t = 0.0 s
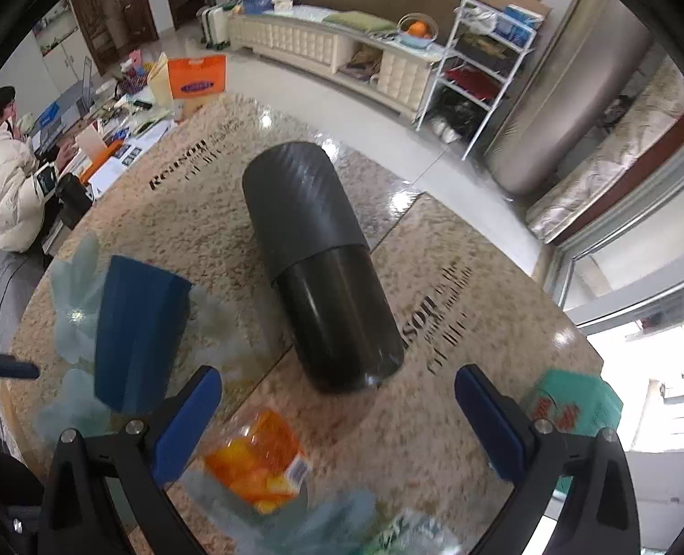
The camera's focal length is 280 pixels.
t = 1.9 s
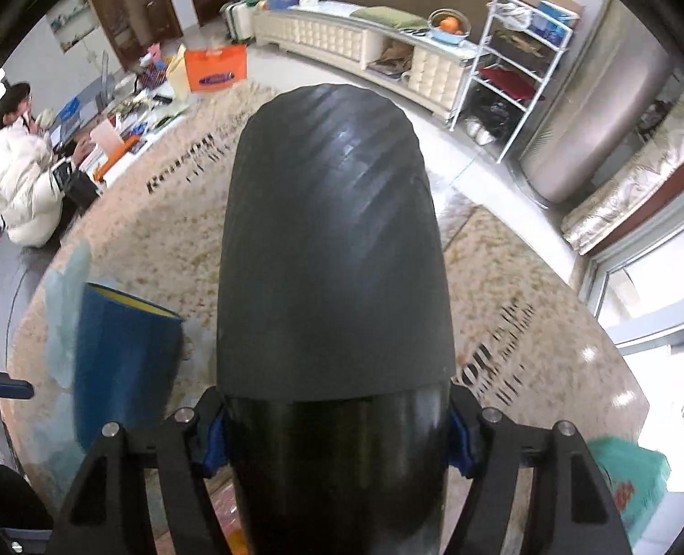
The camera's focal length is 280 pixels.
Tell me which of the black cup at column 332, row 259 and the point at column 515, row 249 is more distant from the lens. The point at column 515, row 249
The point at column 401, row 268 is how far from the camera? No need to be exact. 3 inches
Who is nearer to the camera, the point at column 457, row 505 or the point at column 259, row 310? The point at column 259, row 310
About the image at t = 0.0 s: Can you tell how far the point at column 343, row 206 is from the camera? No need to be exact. 7 inches
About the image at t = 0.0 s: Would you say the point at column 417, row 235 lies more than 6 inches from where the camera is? Yes
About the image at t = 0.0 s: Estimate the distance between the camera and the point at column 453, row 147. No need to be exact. 50 inches
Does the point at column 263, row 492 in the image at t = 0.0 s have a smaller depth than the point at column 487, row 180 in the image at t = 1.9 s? Yes
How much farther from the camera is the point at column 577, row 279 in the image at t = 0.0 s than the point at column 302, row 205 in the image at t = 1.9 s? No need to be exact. 35 inches
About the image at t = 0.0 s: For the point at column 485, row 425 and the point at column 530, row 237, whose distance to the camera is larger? The point at column 530, row 237
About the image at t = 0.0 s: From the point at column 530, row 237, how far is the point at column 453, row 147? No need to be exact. 24 inches
